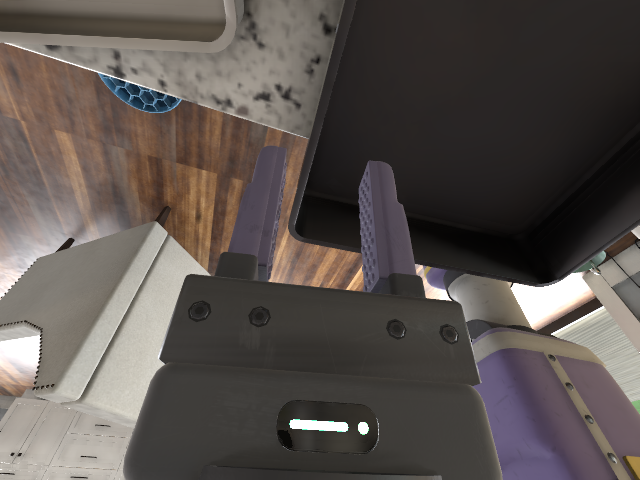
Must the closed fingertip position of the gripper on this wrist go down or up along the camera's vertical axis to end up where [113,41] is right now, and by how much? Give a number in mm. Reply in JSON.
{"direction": "up", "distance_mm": 90}

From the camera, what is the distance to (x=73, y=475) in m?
3.123

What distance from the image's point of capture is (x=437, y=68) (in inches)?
9.08

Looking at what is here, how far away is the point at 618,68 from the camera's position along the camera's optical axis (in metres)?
0.229

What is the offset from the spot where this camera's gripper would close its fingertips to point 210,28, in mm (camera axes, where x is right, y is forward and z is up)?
(-77, 77, 115)

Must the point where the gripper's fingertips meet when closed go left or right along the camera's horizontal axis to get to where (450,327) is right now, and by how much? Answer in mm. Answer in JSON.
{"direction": "right", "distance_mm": 29}

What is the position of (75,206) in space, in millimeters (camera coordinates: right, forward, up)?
(-1252, 1523, 172)

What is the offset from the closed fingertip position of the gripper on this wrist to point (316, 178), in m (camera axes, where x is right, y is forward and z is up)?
(-0.006, 0.177, 0.033)

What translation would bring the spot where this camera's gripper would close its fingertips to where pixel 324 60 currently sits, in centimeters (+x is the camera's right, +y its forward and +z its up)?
(0.1, 10.3, 10.8)

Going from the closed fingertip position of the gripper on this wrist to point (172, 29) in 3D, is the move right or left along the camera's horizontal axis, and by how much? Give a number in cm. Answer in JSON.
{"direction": "left", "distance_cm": 10.0}

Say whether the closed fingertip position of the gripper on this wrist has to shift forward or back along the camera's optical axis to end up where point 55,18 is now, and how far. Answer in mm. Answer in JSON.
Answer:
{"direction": "forward", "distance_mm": 79}

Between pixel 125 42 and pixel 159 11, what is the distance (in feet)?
0.161

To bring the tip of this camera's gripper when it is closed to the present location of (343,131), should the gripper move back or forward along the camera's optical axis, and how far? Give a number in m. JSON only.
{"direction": "forward", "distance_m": 0.141}

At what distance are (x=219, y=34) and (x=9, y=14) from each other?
15.4 centimetres

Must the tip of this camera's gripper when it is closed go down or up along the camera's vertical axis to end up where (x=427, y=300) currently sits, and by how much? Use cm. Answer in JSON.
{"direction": "down", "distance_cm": 4.5}

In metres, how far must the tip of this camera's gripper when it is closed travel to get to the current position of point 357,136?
0.161

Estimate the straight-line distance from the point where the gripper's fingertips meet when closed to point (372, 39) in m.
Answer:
0.152

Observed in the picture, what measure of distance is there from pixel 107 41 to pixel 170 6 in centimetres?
5.5

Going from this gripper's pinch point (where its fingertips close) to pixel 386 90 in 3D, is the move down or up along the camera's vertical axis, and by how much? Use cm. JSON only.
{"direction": "up", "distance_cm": 9.2}

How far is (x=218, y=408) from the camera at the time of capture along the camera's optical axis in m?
0.054
